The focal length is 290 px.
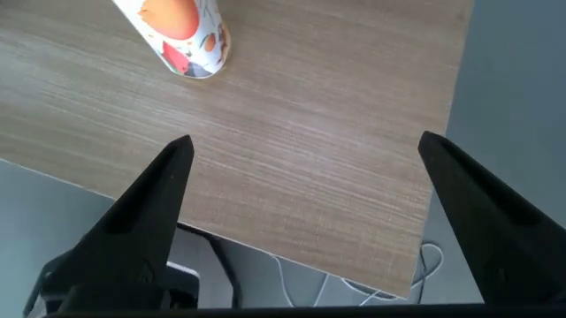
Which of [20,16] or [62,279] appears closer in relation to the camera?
[62,279]

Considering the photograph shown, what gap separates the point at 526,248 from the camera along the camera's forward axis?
0.217 feet

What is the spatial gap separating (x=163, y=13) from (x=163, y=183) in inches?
6.52

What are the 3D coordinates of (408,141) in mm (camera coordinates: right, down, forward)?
(127, -16, 293)

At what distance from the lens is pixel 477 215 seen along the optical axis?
8.4 cm

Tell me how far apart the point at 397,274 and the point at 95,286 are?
0.256m

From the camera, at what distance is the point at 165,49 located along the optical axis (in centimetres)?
24.6

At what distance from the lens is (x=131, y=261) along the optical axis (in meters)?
0.069

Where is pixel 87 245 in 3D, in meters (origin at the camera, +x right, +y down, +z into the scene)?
(-0.047, 0.021, 0.070)

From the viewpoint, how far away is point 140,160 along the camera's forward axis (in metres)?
0.285

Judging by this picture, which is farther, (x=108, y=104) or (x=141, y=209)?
(x=108, y=104)

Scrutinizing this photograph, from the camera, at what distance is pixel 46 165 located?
0.928 ft

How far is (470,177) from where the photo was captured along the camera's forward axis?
0.291 ft

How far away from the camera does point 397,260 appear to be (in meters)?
0.262

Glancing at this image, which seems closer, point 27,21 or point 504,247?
point 504,247

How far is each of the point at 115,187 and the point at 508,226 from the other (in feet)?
0.987

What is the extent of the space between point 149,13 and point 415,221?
0.920ft
